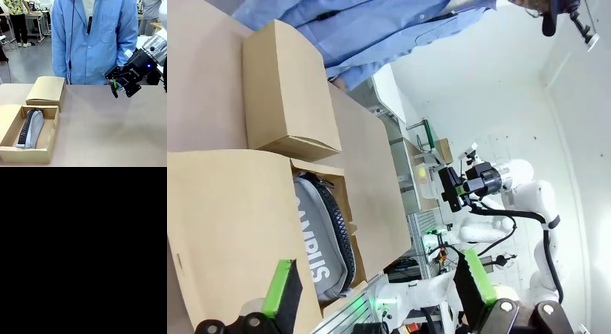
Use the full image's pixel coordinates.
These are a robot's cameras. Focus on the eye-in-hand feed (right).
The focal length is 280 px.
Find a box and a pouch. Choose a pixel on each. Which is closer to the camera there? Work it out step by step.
Box: at (226, 224), depth ≈ 27.5 cm
Pouch: at (319, 240), depth ≈ 45.1 cm
Depths: 27.5 < 45.1
Answer: box
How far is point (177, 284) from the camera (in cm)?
26.5
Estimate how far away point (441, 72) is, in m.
2.716
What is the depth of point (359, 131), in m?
0.939
